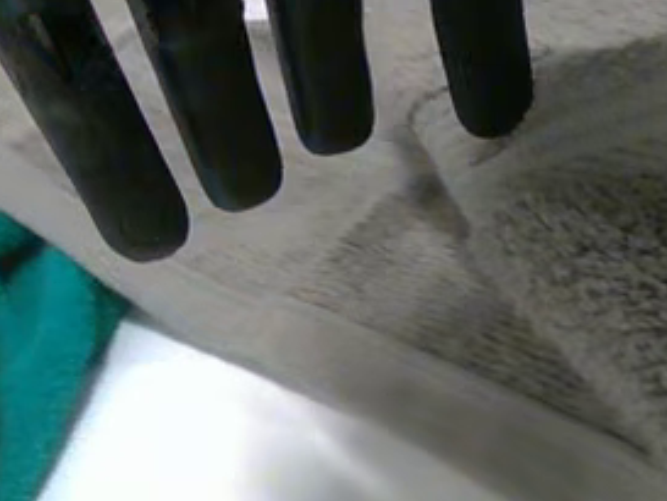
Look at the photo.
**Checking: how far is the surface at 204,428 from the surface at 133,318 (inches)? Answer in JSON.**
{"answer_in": 3.6}

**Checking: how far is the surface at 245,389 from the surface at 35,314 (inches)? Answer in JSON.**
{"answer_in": 4.3}

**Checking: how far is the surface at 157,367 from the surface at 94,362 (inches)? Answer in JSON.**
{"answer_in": 1.5}

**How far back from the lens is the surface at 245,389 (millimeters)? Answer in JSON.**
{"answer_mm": 245}

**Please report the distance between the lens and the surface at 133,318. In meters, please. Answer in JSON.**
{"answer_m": 0.325}

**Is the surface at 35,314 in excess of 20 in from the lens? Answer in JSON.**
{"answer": false}

